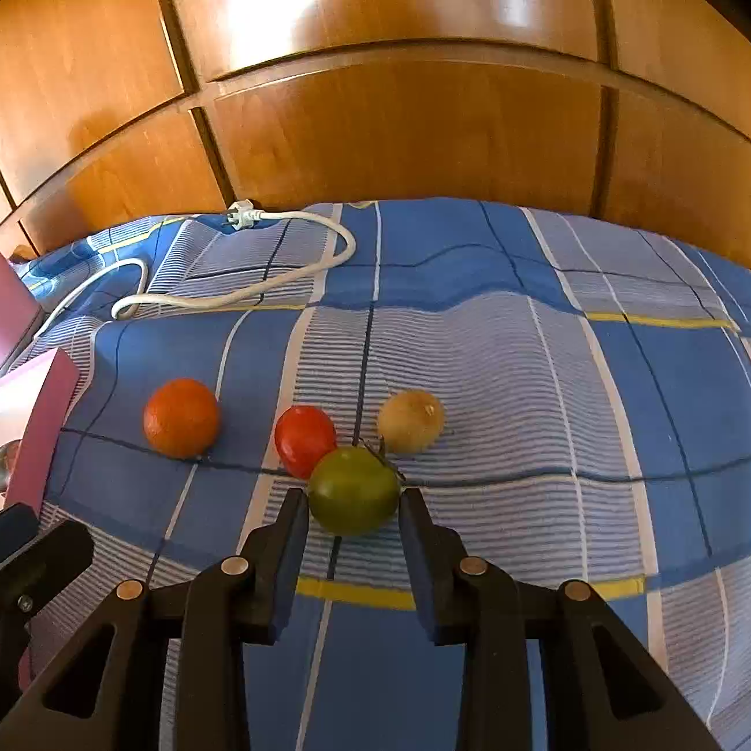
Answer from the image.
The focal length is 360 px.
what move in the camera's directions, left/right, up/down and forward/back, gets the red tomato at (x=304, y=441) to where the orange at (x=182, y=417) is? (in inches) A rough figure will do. left by 2, up by 0, forward by 0
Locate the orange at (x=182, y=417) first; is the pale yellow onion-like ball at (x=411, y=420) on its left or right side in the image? right
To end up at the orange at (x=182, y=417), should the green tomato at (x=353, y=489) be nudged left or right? left
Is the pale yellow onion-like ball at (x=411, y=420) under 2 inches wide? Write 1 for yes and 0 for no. 1
